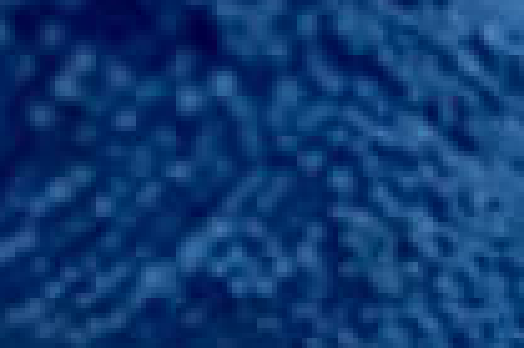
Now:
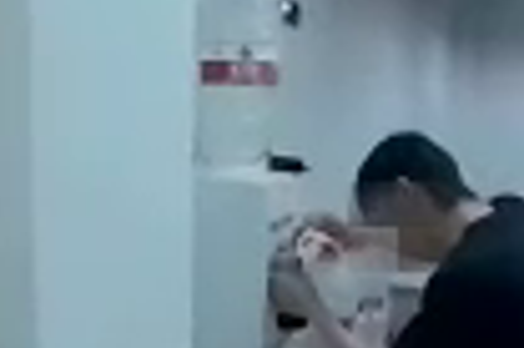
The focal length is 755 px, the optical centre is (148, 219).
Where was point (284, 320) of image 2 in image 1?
out of view
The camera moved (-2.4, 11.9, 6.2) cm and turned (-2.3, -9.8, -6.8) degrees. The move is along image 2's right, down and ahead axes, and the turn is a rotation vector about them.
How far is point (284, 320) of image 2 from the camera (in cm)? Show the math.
Same point in image 1: out of view, so can't triangulate
Estimated depth ≈ 177.3 cm
